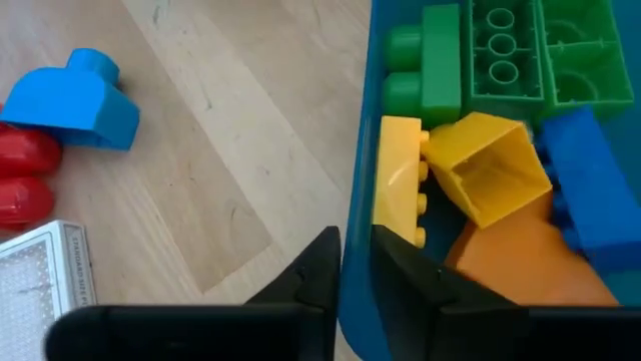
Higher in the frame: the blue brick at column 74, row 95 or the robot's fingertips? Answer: the blue brick at column 74, row 95
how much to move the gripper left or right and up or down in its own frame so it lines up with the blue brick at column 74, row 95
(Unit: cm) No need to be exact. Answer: 15 to the left, 4 up
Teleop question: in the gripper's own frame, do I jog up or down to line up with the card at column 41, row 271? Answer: down
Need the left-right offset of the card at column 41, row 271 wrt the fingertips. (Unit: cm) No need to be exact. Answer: 16 to the left
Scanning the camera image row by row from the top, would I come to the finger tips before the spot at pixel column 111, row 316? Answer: yes
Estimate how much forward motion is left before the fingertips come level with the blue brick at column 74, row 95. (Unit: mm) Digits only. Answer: 96
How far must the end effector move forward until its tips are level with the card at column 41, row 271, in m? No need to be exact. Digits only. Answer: 0.05
